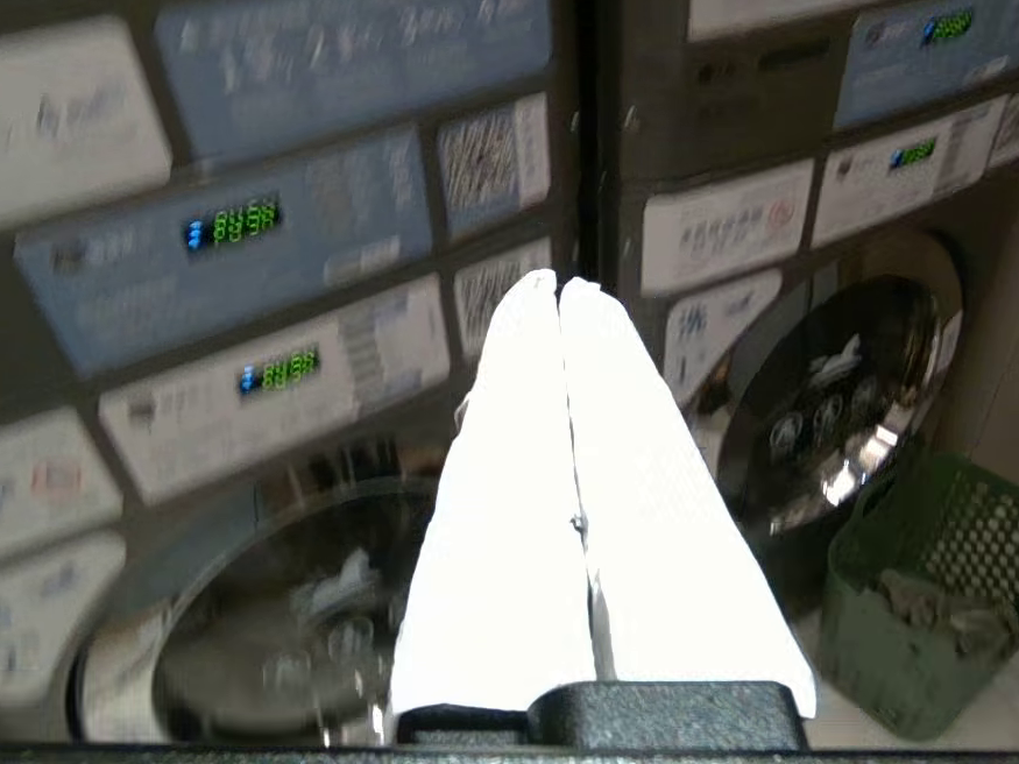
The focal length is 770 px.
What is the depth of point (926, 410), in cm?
121.0
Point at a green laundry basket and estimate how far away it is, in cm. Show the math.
Location: (949, 526)
Opposite edges: (843, 693), (1011, 484)
Apparent size = √((1011 − 843)² + (693 − 484)²) = 268 px
Real size ≈ 45.1 cm
Depth = focal length × real size / apparent size = 770 × 45.1 / 268 = 129.6 cm
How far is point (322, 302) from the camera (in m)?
0.598
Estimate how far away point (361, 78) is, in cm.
52.2
